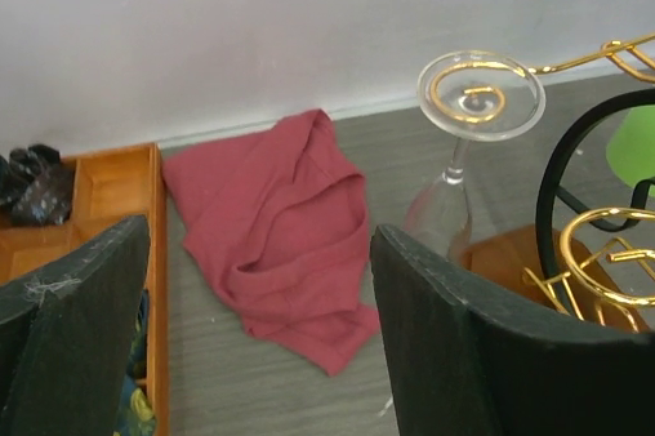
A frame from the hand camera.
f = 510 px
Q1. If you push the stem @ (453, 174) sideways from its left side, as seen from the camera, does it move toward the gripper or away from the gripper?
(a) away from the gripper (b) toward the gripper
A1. (a) away from the gripper

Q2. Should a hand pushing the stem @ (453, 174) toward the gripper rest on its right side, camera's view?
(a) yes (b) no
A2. (a) yes

